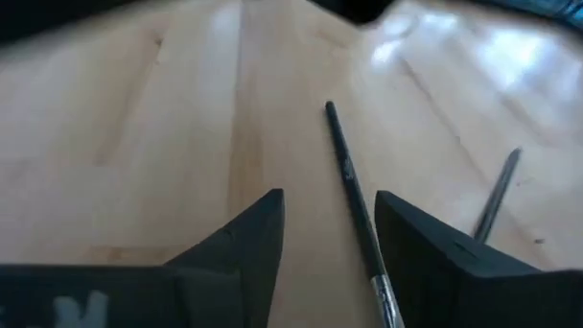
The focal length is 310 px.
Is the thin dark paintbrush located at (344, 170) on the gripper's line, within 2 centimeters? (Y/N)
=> Y
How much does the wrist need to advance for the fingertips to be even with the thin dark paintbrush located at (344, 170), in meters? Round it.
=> ~0.04 meters
